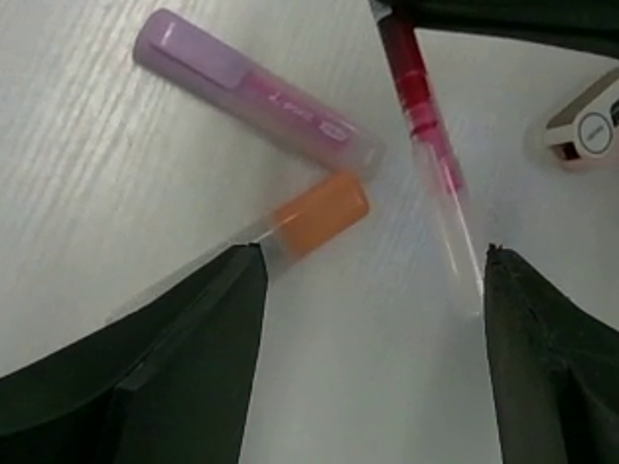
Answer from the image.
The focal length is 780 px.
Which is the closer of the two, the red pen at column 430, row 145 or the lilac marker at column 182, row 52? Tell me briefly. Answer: The nearer one is the red pen.
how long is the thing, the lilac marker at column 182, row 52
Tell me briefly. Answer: Roughly 0.12 metres at its longest.
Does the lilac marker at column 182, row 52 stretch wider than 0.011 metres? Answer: Yes.
